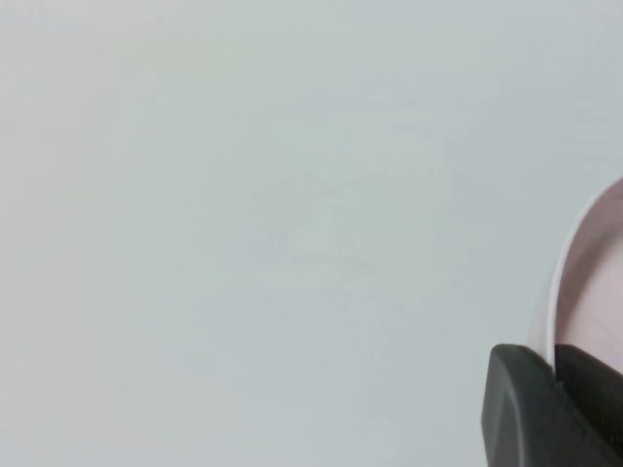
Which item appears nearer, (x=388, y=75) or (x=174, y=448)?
(x=174, y=448)

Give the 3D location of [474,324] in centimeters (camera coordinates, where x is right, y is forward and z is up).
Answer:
(9.9, 35.1, -4.9)

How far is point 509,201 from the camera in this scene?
363mm

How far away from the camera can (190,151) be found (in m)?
0.342

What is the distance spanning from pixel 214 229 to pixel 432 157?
13.9 cm

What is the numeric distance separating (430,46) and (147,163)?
0.612 ft

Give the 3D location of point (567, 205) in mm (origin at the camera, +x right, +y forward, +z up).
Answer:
(162, 369, 23)

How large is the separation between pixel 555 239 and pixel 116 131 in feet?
0.893

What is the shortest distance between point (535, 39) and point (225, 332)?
0.875 ft

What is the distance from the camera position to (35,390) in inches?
12.73

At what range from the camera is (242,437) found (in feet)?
1.057

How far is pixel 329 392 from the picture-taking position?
333mm

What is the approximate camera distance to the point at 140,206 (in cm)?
33.6

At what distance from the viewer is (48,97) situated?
0.350 m

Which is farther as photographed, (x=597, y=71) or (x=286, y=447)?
(x=597, y=71)

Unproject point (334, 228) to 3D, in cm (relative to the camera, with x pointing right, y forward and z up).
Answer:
(1.6, 34.5, 0.8)

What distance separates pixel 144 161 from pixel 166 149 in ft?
0.047

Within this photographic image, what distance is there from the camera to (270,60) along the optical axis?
1.159 feet

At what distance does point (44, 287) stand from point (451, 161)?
24.8cm

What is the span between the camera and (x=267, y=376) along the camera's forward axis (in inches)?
12.94

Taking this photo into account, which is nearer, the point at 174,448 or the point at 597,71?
the point at 174,448
